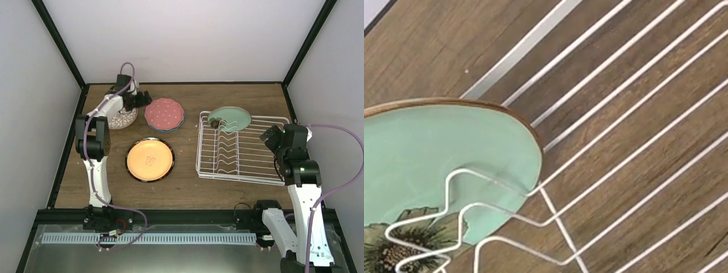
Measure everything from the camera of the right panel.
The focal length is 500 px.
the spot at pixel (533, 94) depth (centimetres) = 44
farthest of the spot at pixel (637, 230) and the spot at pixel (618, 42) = spot at pixel (618, 42)
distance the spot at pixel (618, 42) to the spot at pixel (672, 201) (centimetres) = 14
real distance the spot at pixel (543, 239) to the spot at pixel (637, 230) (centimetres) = 8
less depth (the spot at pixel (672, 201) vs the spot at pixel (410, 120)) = spot at pixel (410, 120)
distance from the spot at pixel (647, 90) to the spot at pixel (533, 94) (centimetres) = 11
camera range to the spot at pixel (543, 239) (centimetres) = 39
